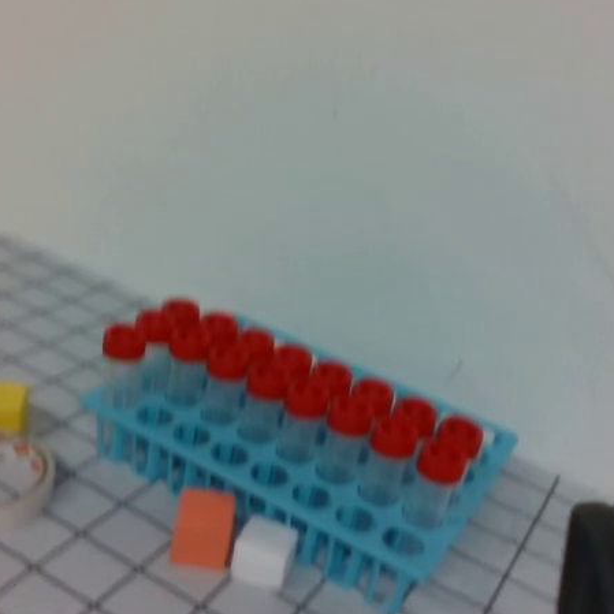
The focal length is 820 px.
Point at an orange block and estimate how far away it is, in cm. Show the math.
Pixel: (205, 513)
Endpoints: (197, 565), (209, 491)
Apparent size = √((209 - 197)² + (565 - 491)²) = 75 px
Real size ≈ 4.5 cm
Distance from the camera = focal length · real size / apparent size = 820 · 4.5 / 75 = 49.2 cm
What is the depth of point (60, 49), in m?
0.786
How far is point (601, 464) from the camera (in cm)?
67.0
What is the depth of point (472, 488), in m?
0.559
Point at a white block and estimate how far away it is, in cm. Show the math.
Pixel: (263, 557)
Endpoints: (254, 584), (273, 522)
Apparent size = √((273 - 254)² + (584 - 522)²) = 65 px
Real size ≈ 3.9 cm
Distance from the camera = focal length · real size / apparent size = 820 · 3.9 / 65 = 49.2 cm
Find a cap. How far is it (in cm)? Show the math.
Pixel: (123, 341)
Endpoints: (102, 339), (144, 345)
Apparent size = √((144 - 102)² + (345 - 339)²) = 42 px
Real size ≈ 2.8 cm
Distance from the camera = focal length · real size / apparent size = 820 · 2.8 / 42 = 54.7 cm
